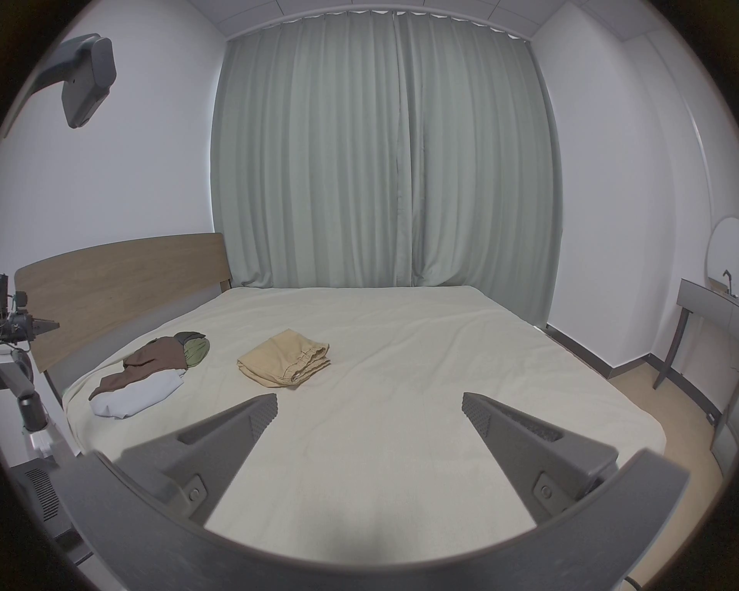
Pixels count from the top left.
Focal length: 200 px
Depth comparison of point [419, 458] and point [450, 297]: the farther is point [450, 297].
Point [215, 262] and point [457, 175] are 1.89 metres apart.
The distance of point [419, 458] from point [526, 314] is about 1.69 metres.
Point [457, 175] sits 1.19 metres from the camera.
Straight-line distance, point [410, 244] to point [450, 297]: 0.46 metres.
